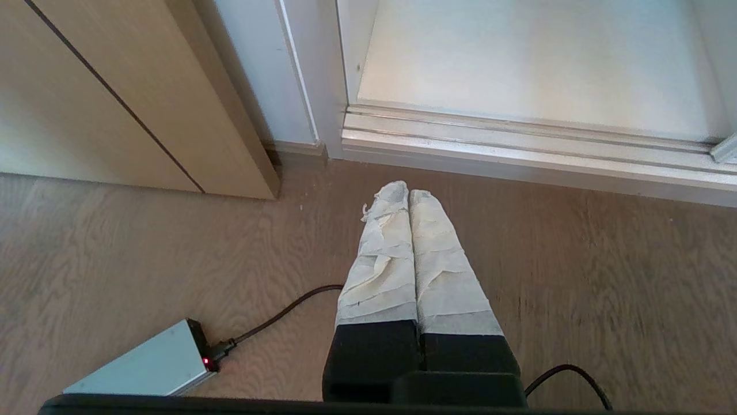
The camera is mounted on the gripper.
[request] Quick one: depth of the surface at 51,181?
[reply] 32.0 inches
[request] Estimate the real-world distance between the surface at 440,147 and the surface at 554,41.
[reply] 16.1 inches
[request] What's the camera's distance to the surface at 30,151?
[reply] 27.1 inches
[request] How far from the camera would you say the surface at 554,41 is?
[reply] 34.2 inches
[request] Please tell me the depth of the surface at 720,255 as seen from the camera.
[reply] 28.7 inches
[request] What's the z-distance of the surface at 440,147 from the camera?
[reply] 30.2 inches
